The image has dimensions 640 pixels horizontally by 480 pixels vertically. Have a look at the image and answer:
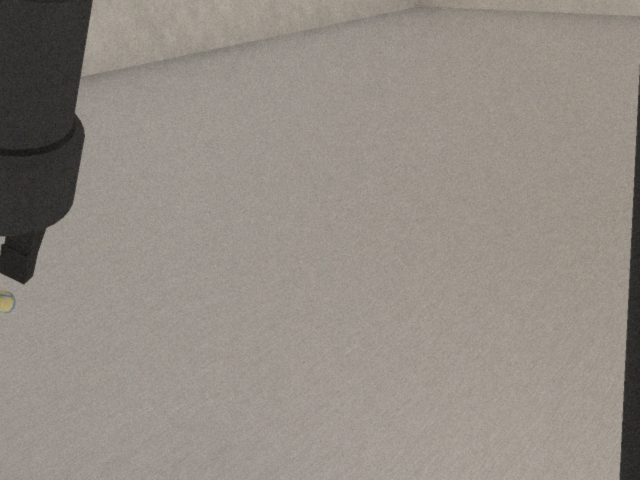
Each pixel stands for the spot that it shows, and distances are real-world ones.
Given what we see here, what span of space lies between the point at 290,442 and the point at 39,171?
374mm

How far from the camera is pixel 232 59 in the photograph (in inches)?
95.15

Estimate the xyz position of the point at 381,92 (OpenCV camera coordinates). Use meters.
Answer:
(0.157, -0.378, 1.892)

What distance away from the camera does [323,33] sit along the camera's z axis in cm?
290.0

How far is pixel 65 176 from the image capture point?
1.179 feet

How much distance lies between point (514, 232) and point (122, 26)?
1675mm

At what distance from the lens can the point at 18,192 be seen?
0.343 meters

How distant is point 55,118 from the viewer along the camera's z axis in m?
0.337

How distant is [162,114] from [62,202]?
1.426m

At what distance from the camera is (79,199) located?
1220 mm

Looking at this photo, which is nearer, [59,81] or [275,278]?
[59,81]

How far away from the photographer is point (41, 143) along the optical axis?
13.39 inches

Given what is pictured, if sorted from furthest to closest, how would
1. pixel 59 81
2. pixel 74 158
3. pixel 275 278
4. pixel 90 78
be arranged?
pixel 90 78, pixel 275 278, pixel 74 158, pixel 59 81

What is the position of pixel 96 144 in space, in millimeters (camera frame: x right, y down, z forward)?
(-461, -197, 1525)

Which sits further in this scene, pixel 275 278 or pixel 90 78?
pixel 90 78

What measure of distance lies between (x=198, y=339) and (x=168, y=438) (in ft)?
0.544

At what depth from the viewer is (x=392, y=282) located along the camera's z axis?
0.907 m

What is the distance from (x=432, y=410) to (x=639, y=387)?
56.7 cm

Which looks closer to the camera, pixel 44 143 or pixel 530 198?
pixel 44 143

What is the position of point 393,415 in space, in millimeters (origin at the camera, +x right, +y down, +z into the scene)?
(66, 158, 665)

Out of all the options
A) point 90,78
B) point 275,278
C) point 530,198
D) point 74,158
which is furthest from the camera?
point 90,78

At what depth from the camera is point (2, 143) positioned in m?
0.330

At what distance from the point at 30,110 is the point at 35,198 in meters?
0.047
